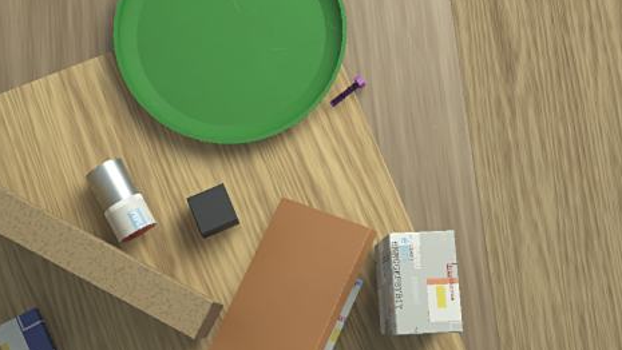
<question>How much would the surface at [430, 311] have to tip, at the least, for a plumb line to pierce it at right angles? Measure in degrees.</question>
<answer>0</answer>
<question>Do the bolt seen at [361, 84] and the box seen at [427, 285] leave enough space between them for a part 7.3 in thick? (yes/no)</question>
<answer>no</answer>
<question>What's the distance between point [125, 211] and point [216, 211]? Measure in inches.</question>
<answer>2.8</answer>
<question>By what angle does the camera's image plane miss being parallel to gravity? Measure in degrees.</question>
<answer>81</answer>
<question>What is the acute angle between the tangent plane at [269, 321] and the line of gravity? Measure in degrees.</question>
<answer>50</answer>
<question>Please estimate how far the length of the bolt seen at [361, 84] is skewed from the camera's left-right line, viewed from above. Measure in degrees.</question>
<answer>39</answer>
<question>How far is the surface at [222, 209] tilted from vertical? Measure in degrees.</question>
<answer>90</answer>
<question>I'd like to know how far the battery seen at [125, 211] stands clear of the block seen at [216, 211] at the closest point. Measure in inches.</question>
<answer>1.2</answer>
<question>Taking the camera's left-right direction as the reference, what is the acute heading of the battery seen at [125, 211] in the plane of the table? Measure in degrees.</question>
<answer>60</answer>
